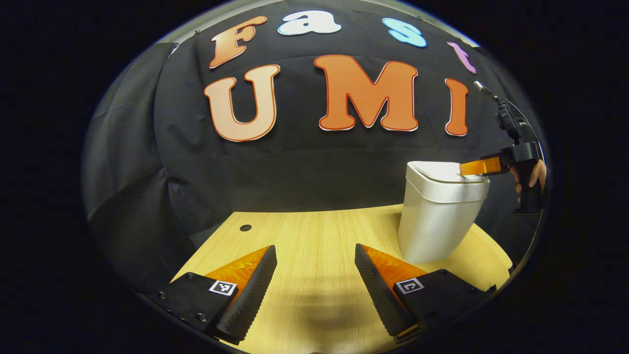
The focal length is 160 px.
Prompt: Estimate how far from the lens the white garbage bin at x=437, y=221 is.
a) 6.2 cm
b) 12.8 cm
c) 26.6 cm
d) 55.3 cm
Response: c

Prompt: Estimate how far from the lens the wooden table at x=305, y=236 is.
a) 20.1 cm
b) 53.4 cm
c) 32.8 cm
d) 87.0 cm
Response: b

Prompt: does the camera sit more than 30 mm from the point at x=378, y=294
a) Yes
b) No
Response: a

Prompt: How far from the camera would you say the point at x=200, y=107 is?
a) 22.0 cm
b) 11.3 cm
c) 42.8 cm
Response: c

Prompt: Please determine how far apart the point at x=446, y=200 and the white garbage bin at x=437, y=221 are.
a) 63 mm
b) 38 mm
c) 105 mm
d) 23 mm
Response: a

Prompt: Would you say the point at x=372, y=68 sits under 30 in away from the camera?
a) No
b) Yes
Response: b

